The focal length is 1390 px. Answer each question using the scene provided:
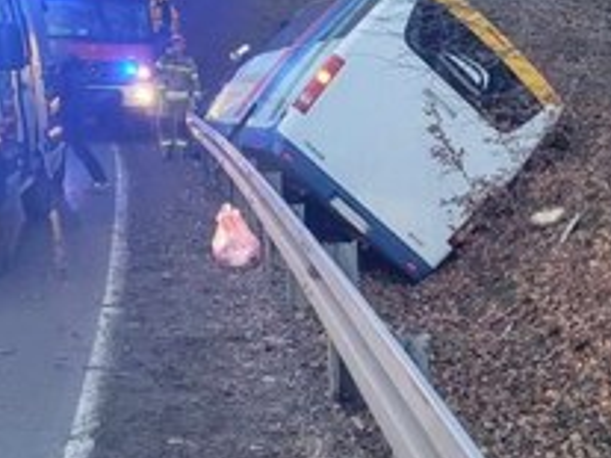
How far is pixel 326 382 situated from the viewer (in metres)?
7.75

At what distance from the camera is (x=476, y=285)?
1012 centimetres

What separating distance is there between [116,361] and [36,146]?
5518 mm

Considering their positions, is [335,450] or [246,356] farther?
[246,356]

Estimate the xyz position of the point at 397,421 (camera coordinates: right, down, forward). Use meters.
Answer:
(0.32, 0.66, 4.79)

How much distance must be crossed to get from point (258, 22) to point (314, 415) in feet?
78.4

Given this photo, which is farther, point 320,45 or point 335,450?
point 320,45

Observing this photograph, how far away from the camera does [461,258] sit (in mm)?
10699

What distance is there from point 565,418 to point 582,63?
396 cm

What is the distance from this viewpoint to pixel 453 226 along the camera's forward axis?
10.6 m

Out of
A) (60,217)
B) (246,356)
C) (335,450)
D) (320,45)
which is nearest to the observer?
(335,450)

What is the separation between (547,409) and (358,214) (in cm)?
353

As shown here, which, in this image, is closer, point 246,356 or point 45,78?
point 246,356

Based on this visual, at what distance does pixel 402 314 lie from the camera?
32.0ft

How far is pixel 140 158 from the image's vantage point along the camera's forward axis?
22392 mm

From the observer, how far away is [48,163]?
14615 mm

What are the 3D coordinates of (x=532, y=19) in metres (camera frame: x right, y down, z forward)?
(1.70, -1.56, 10.44)

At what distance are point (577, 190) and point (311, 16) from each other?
470cm

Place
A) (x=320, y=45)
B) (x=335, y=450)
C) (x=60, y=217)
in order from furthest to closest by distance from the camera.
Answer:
(x=60, y=217) > (x=320, y=45) > (x=335, y=450)

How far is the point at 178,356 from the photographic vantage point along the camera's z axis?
869 cm

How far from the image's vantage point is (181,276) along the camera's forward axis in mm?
11621

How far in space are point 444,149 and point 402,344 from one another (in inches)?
203

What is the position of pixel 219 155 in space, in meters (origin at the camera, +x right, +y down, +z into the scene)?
(-0.82, -0.71, 13.82)
